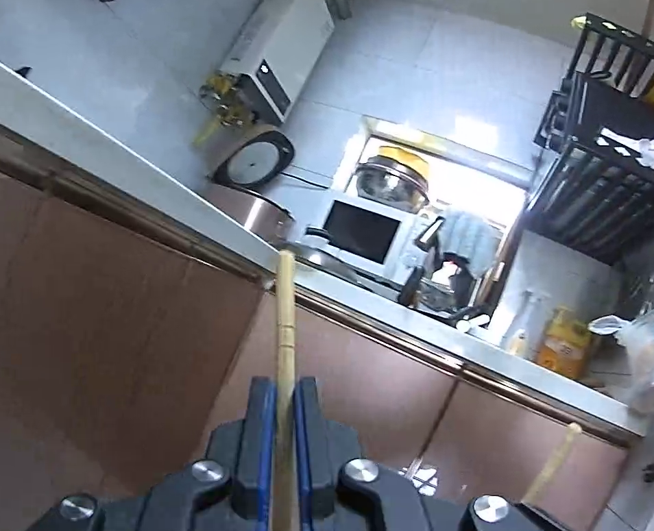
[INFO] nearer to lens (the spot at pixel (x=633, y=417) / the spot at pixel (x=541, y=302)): spot at pixel (x=633, y=417)
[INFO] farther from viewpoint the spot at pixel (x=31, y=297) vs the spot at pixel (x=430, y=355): spot at pixel (x=430, y=355)
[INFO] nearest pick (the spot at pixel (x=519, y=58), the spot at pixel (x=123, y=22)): spot at pixel (x=123, y=22)
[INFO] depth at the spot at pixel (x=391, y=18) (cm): 167.6
